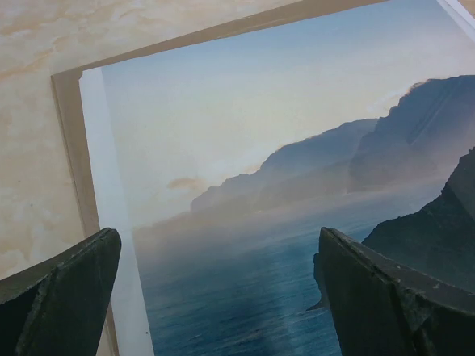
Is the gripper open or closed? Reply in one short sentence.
The gripper is open.
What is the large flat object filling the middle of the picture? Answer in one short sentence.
It is a printed picture of misty water and dark cliffs with a white border.
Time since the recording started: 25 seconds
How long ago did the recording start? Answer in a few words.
25 seconds ago
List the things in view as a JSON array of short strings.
["printed seascape picture", "brown backing board", "beige marbled surface", "two black gripper fingers"]
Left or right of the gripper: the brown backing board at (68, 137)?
Left
